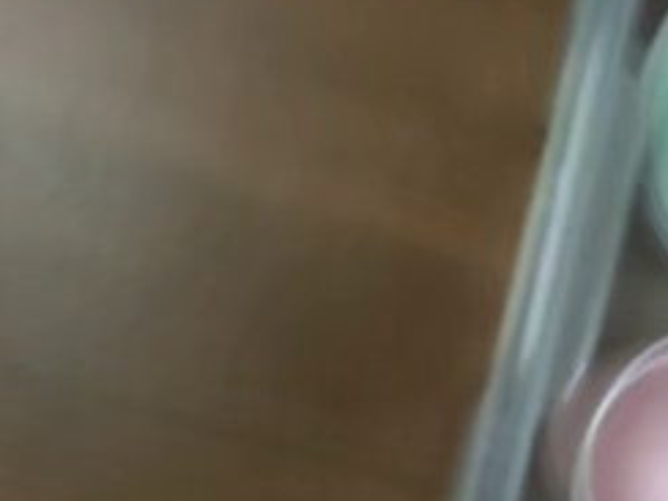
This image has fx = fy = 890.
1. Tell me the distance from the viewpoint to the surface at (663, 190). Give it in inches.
~11.4 in
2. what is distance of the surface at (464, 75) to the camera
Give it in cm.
~31.7 cm
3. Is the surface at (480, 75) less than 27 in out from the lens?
yes
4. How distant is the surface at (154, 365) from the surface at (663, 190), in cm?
~18.2 cm
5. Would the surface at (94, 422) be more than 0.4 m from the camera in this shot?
no
